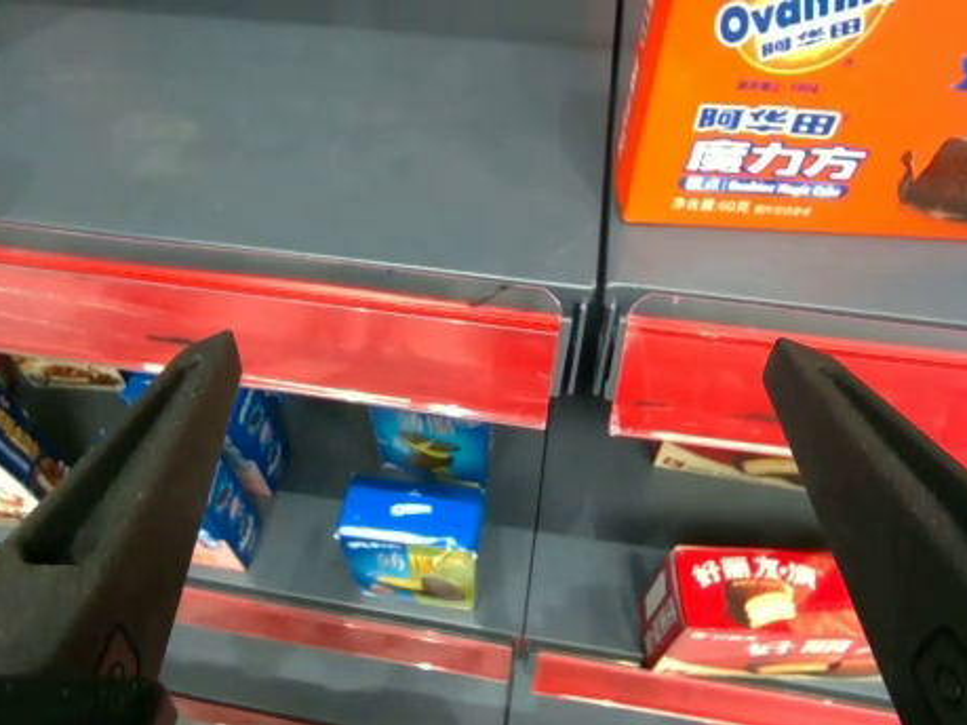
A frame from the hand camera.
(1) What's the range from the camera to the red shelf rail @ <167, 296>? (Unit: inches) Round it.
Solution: 9 in
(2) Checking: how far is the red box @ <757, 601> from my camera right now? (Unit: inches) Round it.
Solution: 19 in
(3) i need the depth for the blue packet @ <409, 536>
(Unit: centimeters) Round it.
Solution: 49 cm
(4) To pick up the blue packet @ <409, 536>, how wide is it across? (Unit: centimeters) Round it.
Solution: 10 cm
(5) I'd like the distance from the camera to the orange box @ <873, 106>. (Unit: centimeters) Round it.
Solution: 19 cm
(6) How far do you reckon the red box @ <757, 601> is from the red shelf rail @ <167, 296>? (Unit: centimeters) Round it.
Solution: 44 cm
